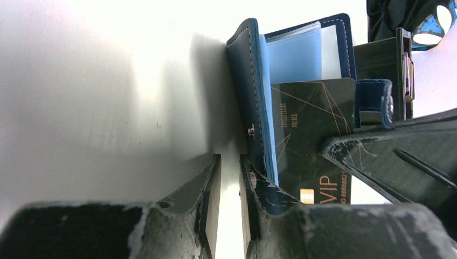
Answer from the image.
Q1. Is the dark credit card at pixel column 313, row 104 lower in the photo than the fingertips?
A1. no

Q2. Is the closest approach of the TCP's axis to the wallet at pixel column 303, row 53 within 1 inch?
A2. no

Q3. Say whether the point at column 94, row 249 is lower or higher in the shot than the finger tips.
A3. lower

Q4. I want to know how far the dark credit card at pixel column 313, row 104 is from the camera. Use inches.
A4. 5.2 inches

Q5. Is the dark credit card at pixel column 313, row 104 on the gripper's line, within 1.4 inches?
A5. no

